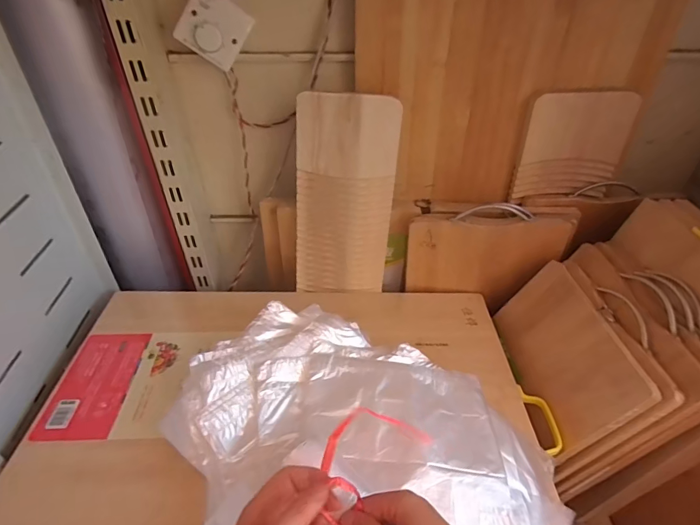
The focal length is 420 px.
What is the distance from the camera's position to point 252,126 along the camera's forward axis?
0.701 m

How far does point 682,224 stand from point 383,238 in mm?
424

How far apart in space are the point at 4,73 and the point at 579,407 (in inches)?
34.53

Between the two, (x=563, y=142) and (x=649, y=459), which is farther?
(x=563, y=142)

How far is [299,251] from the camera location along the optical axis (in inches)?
28.68

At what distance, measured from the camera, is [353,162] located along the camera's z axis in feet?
2.133

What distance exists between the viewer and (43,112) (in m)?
0.611

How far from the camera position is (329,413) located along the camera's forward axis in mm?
495

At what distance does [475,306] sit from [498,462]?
0.981 feet

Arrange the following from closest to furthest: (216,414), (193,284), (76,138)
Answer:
(216,414), (76,138), (193,284)

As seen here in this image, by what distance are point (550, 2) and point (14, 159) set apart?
774 mm

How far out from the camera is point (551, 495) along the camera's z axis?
48.0 cm

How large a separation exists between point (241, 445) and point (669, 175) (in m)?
0.869

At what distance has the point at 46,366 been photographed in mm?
633

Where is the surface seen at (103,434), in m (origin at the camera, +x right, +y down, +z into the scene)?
(-0.322, 0.224, 0.542)

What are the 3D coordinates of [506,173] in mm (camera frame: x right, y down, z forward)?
(274, -157, 729)

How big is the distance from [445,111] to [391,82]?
101 millimetres

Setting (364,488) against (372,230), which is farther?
(372,230)

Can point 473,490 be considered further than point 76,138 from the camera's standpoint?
No

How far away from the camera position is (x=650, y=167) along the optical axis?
76.3 centimetres

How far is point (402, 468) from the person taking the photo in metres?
0.454

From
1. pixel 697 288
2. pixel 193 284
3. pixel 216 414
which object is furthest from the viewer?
pixel 193 284

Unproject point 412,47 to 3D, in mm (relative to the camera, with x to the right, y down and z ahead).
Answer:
(93, -317, 612)
